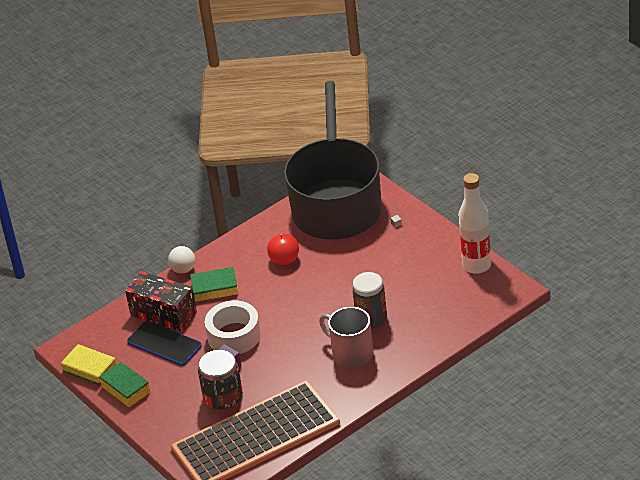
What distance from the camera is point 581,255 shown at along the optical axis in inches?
220.77

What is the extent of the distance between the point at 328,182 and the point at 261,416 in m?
0.708

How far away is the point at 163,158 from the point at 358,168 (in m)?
1.657

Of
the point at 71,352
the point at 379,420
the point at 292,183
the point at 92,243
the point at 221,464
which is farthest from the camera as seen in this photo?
the point at 92,243

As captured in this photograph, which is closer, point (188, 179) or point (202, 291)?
point (202, 291)

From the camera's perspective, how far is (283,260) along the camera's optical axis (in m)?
4.347

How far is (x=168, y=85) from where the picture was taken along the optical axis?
6348mm

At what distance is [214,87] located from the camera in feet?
18.228

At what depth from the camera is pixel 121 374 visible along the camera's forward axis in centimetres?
414.0

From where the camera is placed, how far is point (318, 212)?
14.363 feet

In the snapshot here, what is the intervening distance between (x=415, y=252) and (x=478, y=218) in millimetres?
211

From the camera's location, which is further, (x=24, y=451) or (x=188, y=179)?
(x=188, y=179)

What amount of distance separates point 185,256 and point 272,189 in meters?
1.598

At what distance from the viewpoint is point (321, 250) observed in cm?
440.3

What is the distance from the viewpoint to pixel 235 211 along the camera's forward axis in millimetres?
5881

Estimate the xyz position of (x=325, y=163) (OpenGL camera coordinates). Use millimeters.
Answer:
(12, 165, -4532)

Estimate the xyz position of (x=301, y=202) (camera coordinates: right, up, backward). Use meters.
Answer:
(-0.039, 0.078, -4.385)
